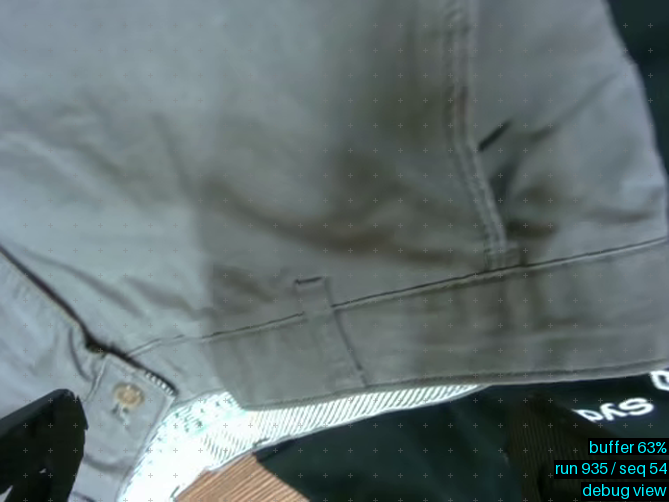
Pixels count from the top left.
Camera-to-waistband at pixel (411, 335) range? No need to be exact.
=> 7 inches
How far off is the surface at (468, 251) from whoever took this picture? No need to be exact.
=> 7 inches
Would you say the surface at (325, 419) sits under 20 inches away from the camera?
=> yes
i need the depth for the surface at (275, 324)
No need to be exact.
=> 8 inches
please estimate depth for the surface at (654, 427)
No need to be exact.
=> 7 inches
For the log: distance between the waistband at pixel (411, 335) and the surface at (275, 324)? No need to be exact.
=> 2 inches
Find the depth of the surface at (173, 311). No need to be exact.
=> 8 inches
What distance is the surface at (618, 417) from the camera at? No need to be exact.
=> 7 inches
